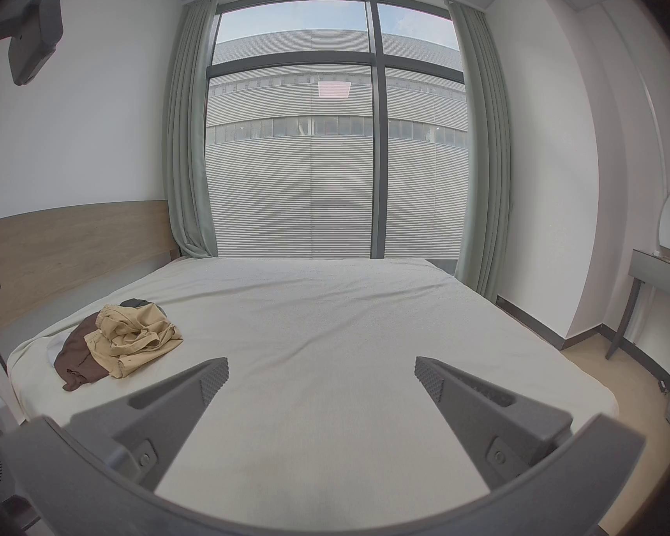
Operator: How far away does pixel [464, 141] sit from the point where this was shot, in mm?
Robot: 1296 mm or so.
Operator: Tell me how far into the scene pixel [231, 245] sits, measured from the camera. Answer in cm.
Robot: Estimated at 152.3 cm.
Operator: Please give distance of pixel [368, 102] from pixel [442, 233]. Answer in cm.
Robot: It comes to 119.0 cm.
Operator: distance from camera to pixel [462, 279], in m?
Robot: 1.468 m from the camera.
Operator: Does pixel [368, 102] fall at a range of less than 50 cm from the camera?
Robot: no
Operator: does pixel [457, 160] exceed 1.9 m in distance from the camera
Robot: no
